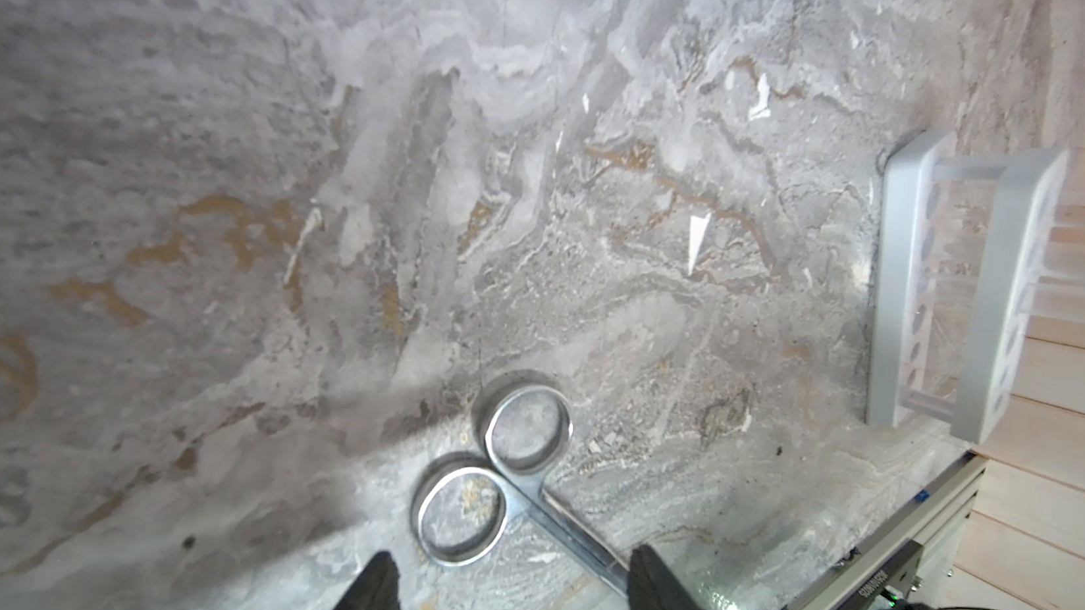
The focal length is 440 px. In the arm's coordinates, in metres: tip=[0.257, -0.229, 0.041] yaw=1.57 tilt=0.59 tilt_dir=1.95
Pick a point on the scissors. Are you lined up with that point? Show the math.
Scissors: at (522, 499)
Spot straight below the gripper: (446, 495)
Error right in the picture ≈ 0.025 m
Error up in the picture ≈ -0.011 m
Picture right, in the arm's axes = (cos(yaw), sin(yaw)) = (cos(1.57), sin(1.57)) = (0.001, 1.000)
Picture up, in the arm's axes = (-sin(yaw), cos(yaw)) = (-1.000, 0.001)
Move = error right * picture right + error up * picture up = 0.025 * (0.001, 1.000) + (-0.011) * (-1.000, 0.001) = (0.011, 0.025) m
Target = tip + move = (0.257, -0.229) + (0.011, 0.025) = (0.268, -0.204) m
Length of the move = sqrt(0.011^2 + 0.025^2) = 0.027 m
Lined up (within 0.02 m)? 0.027 >= 0.02, so no
